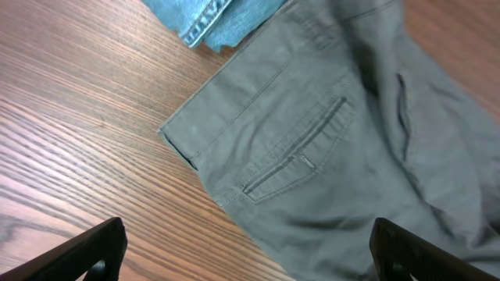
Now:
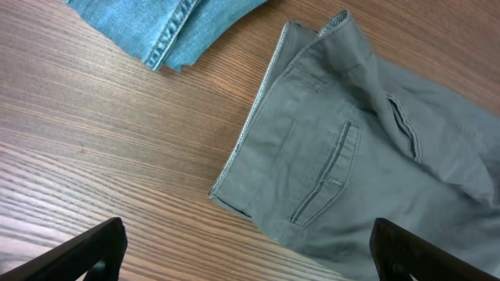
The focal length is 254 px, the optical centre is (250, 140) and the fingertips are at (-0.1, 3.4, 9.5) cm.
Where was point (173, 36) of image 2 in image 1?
[219, 10]
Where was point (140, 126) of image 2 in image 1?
[166, 106]
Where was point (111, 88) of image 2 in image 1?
[140, 61]
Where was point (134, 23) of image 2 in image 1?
out of view
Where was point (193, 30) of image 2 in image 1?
[242, 6]
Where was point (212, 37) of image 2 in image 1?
[262, 17]
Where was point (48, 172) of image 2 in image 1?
[65, 143]
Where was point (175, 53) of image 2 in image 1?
[217, 31]
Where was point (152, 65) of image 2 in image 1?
[190, 42]
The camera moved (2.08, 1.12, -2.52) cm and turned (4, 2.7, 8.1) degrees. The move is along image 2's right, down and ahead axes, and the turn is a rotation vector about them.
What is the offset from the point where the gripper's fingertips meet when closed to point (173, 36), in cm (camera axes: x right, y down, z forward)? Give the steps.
Match in image 1: (219, 10)
Lens distortion: small
With the camera's turn undone = (219, 10) rotated by (-4, -2.7, -8.1) degrees = (192, 37)
Parallax in x = 192 − 173 = 19 px
Pixels from centre = 192 − 250 = -58 px
Depth = (focal length × move right − pixels from centre × move ahead) / parallax = (254 × 2.08 − (-58) × (-2.52)) / 19 = (528.32 − 146.16) / 19 = 382.16 / 19 = 20.1 cm
Right of the camera ≈ -6.2 cm
Down from the camera ≈ -8.4 cm
Offset = (right, down, depth) − fingertips = (-6.2, -8.4, 20.1) − (-0.1, 3.4, 9.5) = (-6.1, -11.8, 10.6) cm
Is that point where the fingertips would close? no
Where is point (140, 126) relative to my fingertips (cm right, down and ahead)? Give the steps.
Match in image 1: (166, 106)
Lens distortion: small
With the camera's turn undone = (166, 106) rotated by (-4, -2.7, -8.1) degrees = (150, 137)
Parallax in y = 137 − 126 = 11 px
Pixels from centre = 137 − 140 = -3 px
Depth = (focal length × move down − pixels from centre × move ahead) / parallax = (254 × 1.12 − (-3) × (-2.52)) / 11 = (284.48 − 7.56) / 11 = 276.92 / 11 = 25.2 cm
Right of the camera = (x − centre x) × depth / focal length = (140 − 250) × 25.2 / 254 = -10.9 cm
Down from the camera = (y − centre y) × depth / focal length = (126 − 140) × 25.2 / 254 = -1.4 cm
Offset = (right, down, depth) − fingertips = (-10.9, -1.4, 25.2) − (-0.1, 3.4, 9.5) = (-10.8, -4.8, 15.7) cm
Is that point where the fingertips would close? no
